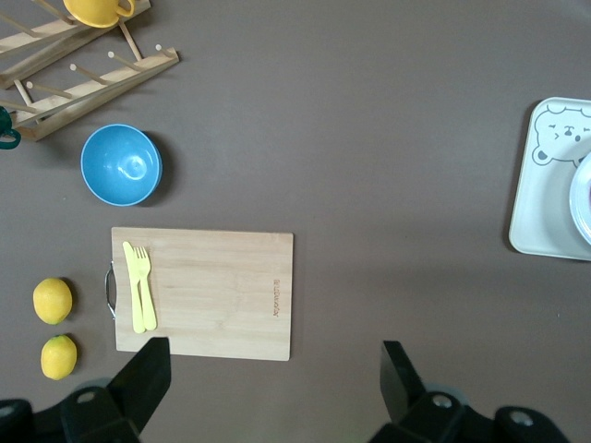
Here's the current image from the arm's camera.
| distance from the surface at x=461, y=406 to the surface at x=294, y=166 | 551mm. |
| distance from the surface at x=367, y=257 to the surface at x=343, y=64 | 336mm. |
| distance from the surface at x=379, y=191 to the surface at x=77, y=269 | 578mm. |
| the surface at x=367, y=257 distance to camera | 644mm. |
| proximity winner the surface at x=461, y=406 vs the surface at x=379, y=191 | The surface at x=461, y=406. |
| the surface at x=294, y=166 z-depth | 629mm. |
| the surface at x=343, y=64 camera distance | 604mm. |
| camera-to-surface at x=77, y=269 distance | 667mm. |
